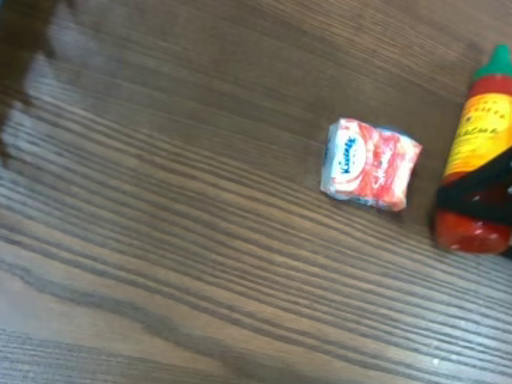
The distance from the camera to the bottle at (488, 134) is 0.345 meters.
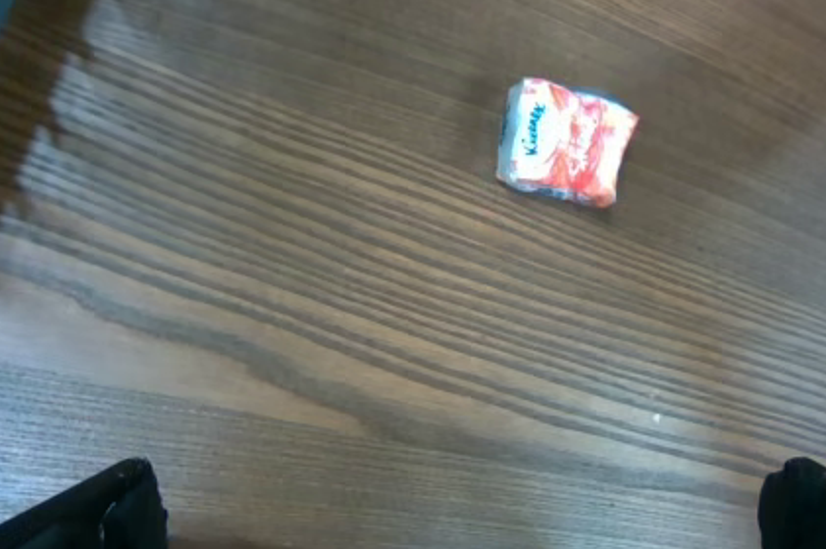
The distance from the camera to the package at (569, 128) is 0.334 meters.
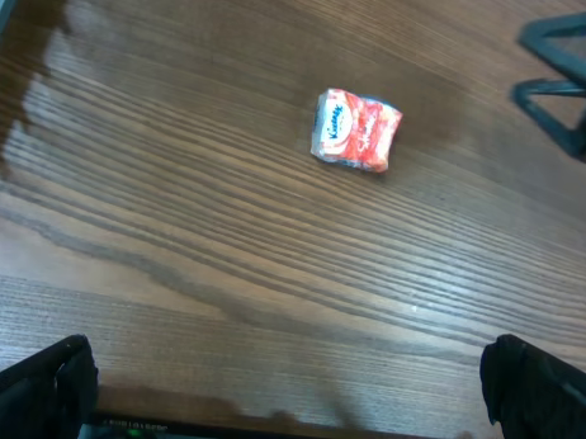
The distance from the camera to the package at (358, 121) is 0.335 meters.
